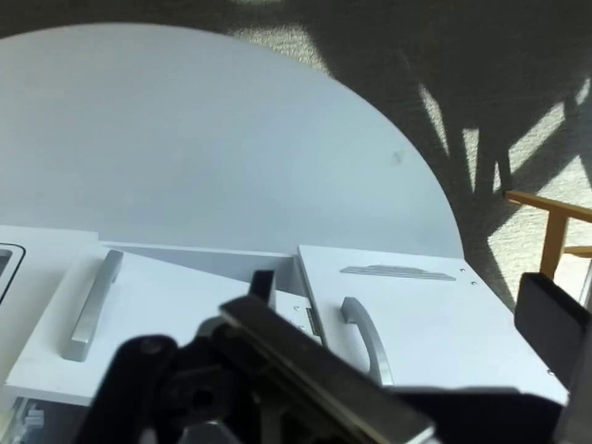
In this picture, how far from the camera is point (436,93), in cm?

~136.7 centimeters

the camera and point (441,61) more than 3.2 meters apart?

no

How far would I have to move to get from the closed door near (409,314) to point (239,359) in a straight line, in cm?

~43.3 centimeters

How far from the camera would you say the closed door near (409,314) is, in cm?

~50.5 centimeters

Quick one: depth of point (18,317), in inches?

~15.9 inches

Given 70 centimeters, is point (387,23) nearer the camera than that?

no

